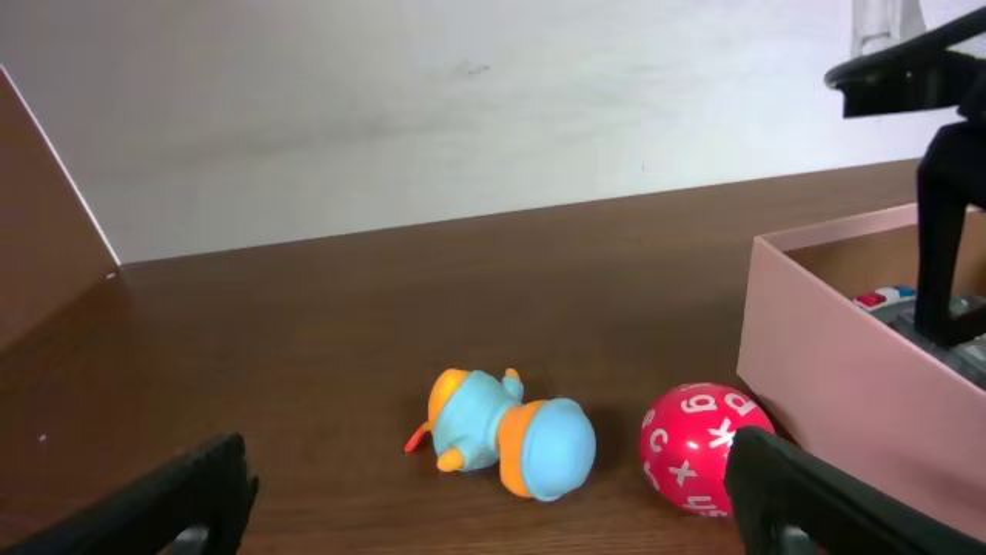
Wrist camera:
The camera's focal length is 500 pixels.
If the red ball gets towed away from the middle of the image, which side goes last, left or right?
Left

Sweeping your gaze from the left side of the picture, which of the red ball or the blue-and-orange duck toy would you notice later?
The red ball

